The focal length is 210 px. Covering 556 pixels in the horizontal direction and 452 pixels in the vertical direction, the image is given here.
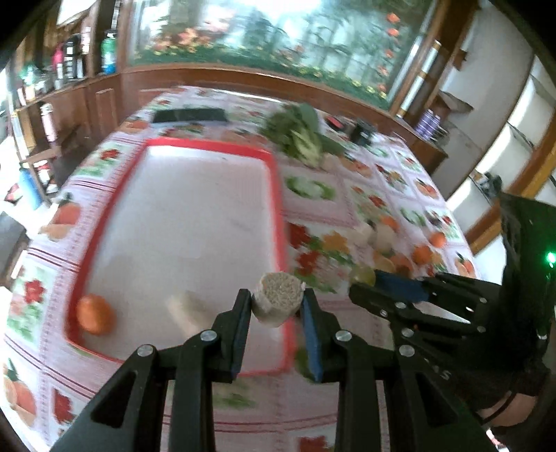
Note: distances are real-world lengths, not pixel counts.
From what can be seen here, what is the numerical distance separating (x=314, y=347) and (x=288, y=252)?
17.3 cm

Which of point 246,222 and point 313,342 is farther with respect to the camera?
point 246,222

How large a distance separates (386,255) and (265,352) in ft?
0.742

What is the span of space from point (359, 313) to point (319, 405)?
11.4 cm

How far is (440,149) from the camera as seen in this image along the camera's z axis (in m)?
1.196

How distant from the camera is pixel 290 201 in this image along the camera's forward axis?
0.298 m

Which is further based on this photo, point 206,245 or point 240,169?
point 240,169

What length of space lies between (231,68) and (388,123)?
3.562 ft

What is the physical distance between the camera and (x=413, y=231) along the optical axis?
35.1cm

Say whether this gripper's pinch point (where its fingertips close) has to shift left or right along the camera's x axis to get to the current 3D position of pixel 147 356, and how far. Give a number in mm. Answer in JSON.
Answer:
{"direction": "left", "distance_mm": 46}

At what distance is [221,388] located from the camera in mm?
147

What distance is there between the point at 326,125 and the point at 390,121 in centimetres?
104.9

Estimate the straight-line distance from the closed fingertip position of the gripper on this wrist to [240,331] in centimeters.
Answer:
4.9

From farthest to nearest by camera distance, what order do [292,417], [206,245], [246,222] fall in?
[246,222]
[206,245]
[292,417]

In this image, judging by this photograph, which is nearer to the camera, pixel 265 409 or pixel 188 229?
pixel 265 409

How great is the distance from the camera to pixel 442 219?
40.4 centimetres

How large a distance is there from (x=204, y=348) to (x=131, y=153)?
1.143 feet

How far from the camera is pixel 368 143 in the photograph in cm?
50.7

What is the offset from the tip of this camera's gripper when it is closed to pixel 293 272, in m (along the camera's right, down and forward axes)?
(0.020, 0.001, 0.103)

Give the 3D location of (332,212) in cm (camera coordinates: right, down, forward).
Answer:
(8.5, -3.9, 30.8)

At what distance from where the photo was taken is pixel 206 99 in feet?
1.466

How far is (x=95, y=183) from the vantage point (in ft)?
0.718

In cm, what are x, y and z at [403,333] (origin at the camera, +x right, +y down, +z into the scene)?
(7.2, 5.2, 9.5)

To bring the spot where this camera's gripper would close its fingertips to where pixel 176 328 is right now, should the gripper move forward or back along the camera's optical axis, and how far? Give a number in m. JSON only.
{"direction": "forward", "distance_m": 0.034}

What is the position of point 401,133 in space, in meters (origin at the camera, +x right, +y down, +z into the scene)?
(0.898, -0.752, 1.182)

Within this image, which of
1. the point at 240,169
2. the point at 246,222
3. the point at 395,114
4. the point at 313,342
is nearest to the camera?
the point at 313,342

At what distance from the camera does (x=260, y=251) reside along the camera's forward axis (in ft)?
0.773
